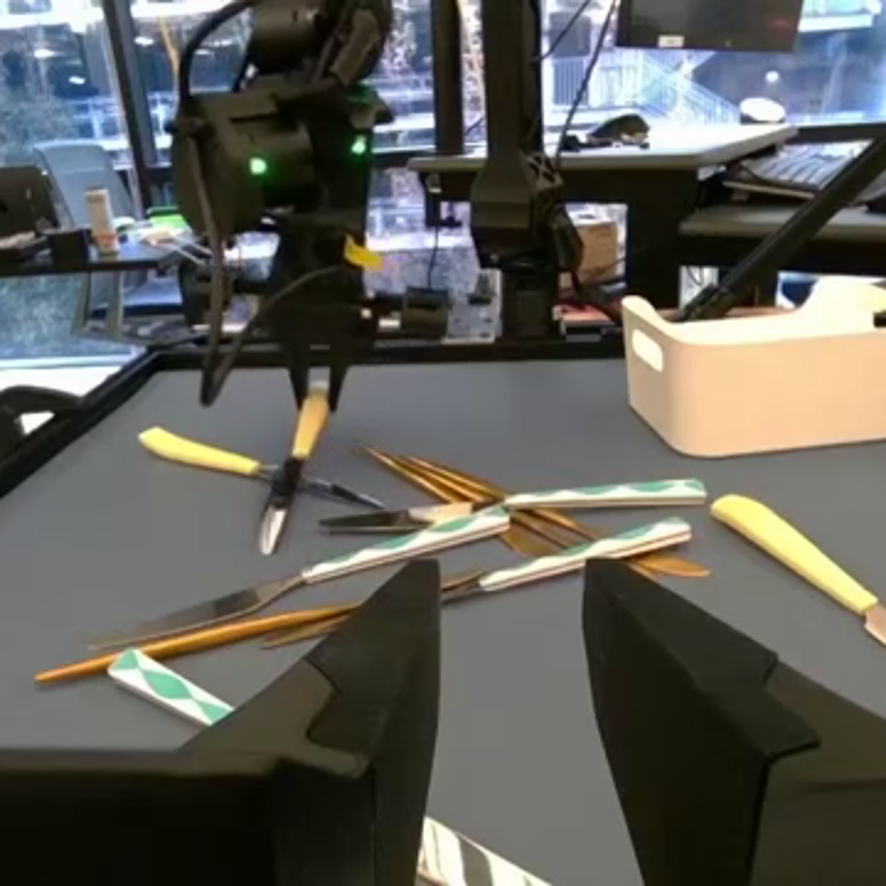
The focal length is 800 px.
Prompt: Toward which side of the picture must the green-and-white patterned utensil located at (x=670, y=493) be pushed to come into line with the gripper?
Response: left

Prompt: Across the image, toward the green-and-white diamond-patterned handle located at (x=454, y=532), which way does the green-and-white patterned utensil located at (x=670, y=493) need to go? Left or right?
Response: left

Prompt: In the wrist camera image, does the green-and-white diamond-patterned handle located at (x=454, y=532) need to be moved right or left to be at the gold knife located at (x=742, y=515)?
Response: right

